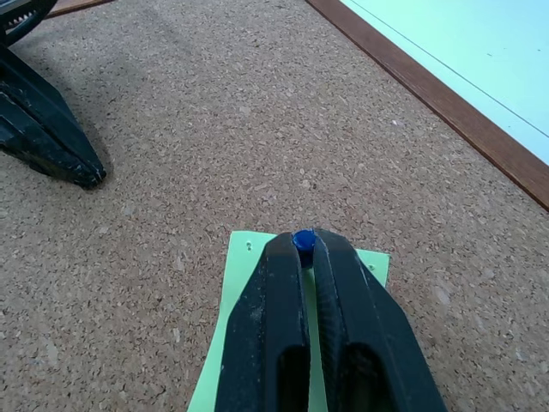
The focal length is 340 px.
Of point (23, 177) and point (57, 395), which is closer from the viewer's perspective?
point (57, 395)

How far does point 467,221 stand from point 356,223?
0.044 m

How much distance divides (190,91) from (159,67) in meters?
0.028

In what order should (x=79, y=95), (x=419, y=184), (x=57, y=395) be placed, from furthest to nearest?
(x=79, y=95)
(x=419, y=184)
(x=57, y=395)

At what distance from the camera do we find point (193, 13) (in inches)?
8.43

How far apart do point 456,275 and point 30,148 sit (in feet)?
0.554

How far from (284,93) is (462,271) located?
0.378 feet

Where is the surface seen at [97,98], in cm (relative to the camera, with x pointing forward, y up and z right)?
(17.5, 5.7, -9.0)

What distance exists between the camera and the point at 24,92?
5.28 inches

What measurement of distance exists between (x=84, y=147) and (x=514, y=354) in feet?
0.569

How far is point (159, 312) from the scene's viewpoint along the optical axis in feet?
0.381

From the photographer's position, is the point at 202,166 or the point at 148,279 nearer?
the point at 148,279

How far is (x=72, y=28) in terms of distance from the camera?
0.684ft

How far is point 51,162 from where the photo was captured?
133mm

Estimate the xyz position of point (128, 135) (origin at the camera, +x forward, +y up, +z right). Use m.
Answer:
(0.161, 0.034, -0.068)

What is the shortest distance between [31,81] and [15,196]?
0.049 meters

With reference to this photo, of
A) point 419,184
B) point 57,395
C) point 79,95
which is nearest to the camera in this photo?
point 57,395

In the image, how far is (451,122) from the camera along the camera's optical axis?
15.9 cm

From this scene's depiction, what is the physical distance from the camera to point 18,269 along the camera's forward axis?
125mm

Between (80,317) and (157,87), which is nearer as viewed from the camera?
(80,317)

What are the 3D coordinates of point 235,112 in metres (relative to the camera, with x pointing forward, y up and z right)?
(0.167, 0.047, -0.017)

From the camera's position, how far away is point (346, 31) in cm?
19.8

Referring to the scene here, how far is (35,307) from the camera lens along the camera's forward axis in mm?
118
